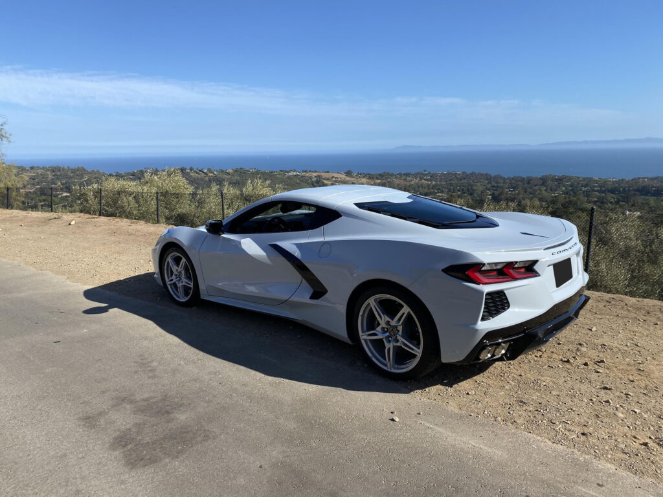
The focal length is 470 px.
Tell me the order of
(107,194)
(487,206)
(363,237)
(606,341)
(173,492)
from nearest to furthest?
(173,492)
(363,237)
(606,341)
(487,206)
(107,194)

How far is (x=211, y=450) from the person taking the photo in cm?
278

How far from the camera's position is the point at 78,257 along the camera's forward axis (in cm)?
899

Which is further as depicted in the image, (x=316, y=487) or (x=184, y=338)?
(x=184, y=338)

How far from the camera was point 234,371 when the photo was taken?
3898 millimetres

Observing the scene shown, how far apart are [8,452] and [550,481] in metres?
3.07

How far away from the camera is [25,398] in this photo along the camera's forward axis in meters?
3.41

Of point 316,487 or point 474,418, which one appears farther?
point 474,418

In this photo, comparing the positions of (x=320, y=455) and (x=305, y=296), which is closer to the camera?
(x=320, y=455)

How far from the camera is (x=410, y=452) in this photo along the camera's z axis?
277 centimetres

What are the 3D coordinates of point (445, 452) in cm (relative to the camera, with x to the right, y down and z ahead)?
(67, 121, 276)

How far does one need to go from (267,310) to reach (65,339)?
2039 millimetres

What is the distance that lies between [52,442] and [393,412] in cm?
217

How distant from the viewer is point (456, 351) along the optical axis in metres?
3.27

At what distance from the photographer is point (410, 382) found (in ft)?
12.0

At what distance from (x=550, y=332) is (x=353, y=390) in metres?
1.55

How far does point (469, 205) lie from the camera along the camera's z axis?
43.9 feet

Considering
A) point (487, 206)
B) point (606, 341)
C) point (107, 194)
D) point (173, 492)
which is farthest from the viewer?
point (107, 194)

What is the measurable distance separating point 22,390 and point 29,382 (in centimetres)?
15

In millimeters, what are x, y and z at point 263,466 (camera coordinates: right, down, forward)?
(-384, 1224, 2627)

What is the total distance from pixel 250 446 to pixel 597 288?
8.62 m

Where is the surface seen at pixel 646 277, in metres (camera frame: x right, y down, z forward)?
(6.84, 0.64, 10.15)

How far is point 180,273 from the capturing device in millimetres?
5574
